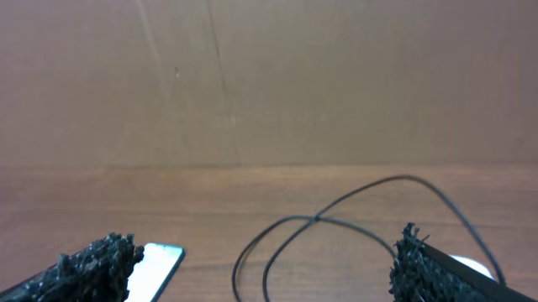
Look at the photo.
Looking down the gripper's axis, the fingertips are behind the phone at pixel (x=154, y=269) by 21.9 centimetres.
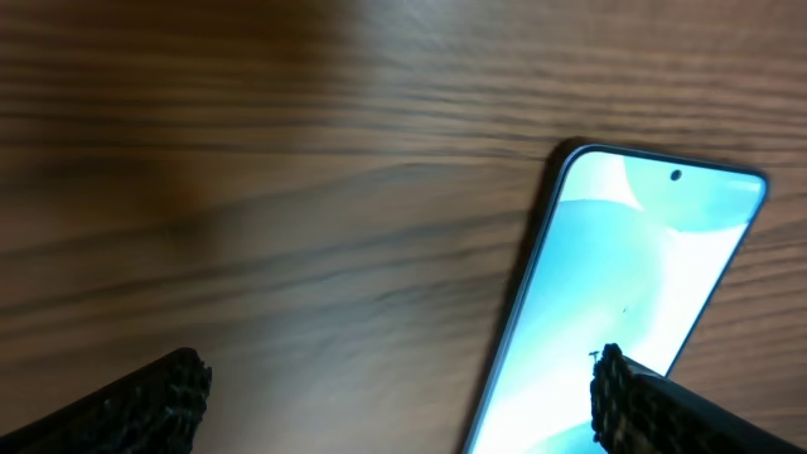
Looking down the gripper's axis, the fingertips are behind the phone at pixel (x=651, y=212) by 4.4 centimetres.
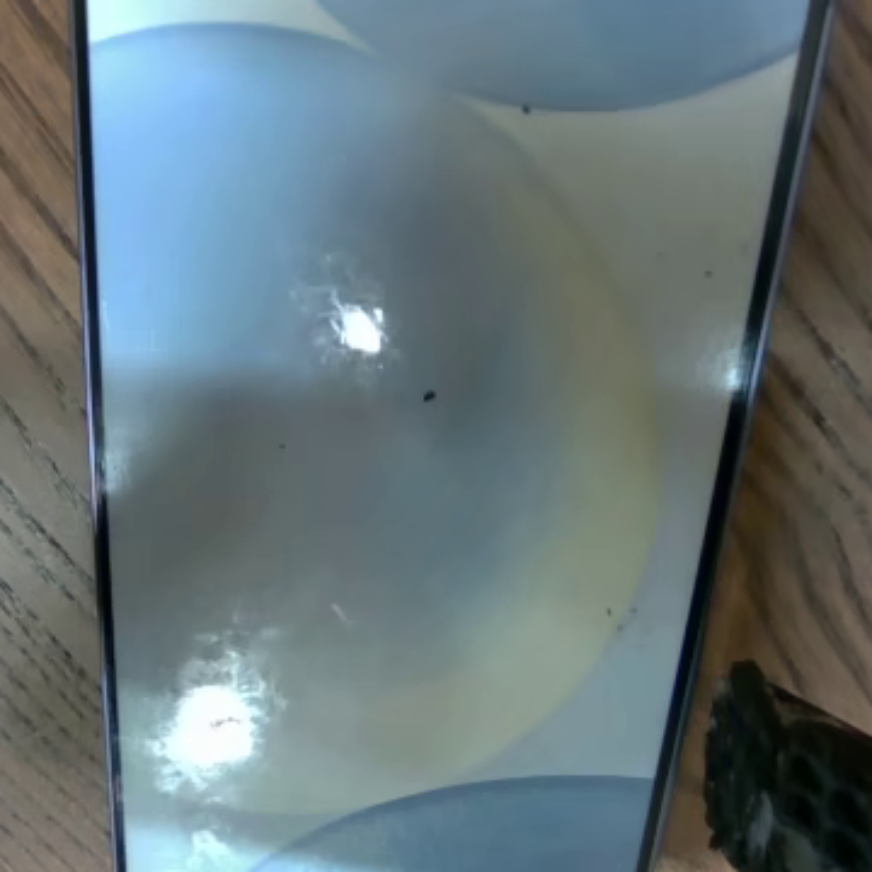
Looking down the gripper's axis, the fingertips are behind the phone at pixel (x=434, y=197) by 1.6 centimetres.
